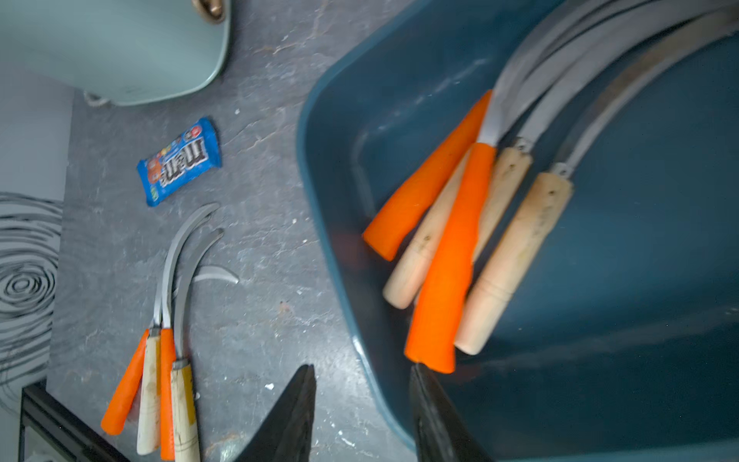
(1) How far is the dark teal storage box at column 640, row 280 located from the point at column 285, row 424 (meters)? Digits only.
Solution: 0.223
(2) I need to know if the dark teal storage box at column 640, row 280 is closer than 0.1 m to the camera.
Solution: No
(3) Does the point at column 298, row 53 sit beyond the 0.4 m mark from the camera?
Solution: No
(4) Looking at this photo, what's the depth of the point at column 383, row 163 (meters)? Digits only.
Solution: 0.226
